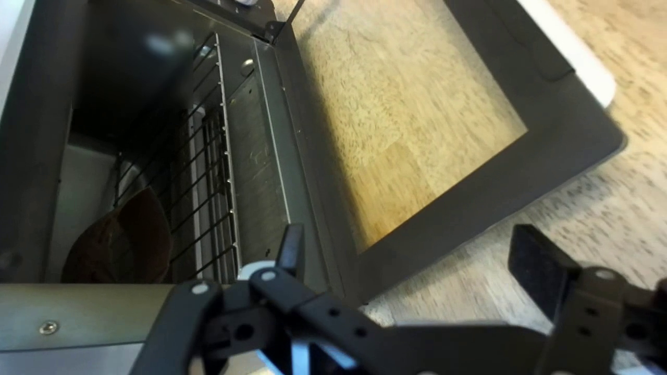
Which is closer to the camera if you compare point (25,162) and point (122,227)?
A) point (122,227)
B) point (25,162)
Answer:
B
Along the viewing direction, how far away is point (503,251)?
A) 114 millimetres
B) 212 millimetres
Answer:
B
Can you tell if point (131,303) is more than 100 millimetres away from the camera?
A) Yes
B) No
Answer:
A
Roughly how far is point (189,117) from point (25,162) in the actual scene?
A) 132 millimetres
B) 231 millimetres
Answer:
B
